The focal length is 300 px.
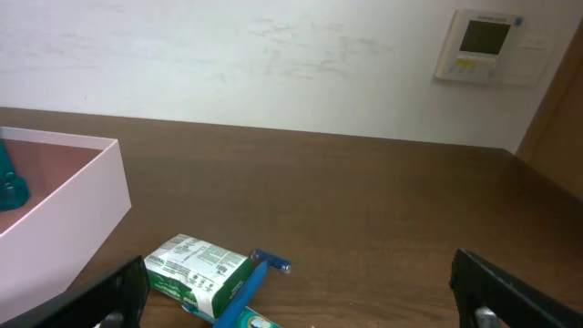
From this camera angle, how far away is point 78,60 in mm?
543

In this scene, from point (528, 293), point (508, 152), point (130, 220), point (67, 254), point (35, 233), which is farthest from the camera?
point (508, 152)

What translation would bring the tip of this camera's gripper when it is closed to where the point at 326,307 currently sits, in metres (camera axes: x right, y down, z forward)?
(0.035, 0.099, 0.178)

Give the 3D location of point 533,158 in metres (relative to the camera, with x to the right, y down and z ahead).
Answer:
(0.546, -0.011, 0.653)

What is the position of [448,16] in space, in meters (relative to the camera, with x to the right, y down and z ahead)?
(0.289, -0.264, 0.530)

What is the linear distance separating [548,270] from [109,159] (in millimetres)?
514

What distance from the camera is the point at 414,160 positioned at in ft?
1.869

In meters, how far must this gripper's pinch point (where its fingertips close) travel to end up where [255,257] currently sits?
0.227

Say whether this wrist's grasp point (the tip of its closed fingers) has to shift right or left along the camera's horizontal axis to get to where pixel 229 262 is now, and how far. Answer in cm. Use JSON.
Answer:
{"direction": "left", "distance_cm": 5.3}

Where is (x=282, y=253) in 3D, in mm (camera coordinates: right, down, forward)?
(-7, 100, 326)

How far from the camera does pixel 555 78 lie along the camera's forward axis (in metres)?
0.599

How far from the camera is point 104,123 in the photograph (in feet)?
1.841

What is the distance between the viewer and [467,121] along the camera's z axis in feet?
2.097

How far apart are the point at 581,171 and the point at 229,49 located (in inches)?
27.60

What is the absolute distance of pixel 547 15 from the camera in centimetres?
53.5

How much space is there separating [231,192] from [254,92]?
0.826 feet

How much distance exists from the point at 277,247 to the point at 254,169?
0.174 metres

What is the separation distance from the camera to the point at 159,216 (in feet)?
1.170

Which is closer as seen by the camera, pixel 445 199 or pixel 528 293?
pixel 528 293

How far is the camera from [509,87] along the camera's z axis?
23.79 inches

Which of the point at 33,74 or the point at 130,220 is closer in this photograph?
the point at 130,220

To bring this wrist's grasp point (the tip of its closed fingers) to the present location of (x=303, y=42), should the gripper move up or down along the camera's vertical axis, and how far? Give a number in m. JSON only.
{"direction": "up", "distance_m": 0.257}

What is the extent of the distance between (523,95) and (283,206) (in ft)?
1.900

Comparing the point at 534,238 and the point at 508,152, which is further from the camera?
the point at 508,152

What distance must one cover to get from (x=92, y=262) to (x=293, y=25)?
468mm

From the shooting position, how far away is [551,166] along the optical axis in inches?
24.03

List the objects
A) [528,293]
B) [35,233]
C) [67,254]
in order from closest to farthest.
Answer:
1. [528,293]
2. [35,233]
3. [67,254]
